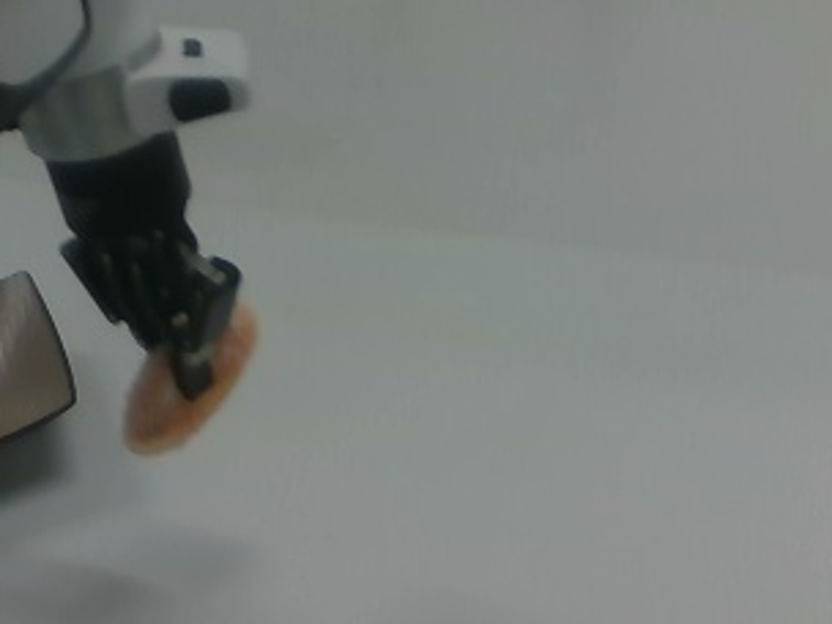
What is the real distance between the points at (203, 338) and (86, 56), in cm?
18.2
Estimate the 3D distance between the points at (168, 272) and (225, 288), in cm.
3.4
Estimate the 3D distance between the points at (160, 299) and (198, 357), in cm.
5.3
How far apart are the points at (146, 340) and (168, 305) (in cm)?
4.4
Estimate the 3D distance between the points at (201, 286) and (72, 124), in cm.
11.7
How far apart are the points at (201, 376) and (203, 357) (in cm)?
1.2
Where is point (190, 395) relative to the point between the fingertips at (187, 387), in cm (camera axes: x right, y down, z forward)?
0.2, 0.4, -1.9
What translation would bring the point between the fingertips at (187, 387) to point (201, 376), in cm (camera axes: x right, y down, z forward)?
0.9, -0.8, -2.6
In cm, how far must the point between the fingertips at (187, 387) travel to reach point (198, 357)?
3.4
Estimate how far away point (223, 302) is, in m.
0.933
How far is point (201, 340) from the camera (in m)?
0.940
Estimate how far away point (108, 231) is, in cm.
90.4
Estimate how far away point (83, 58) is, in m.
0.844
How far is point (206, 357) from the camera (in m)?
0.978
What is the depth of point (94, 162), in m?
0.902
